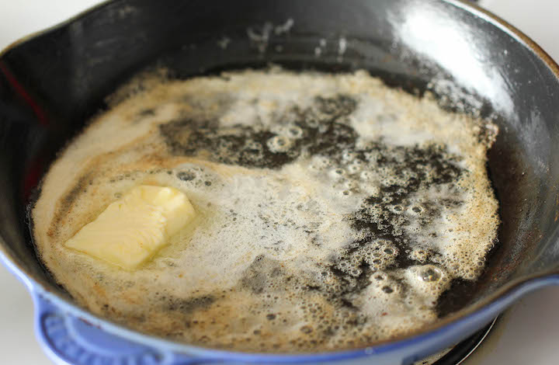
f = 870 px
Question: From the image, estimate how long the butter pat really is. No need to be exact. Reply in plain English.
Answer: close to 5 cm

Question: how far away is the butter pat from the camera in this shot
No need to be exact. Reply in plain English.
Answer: It's about 37 cm away.

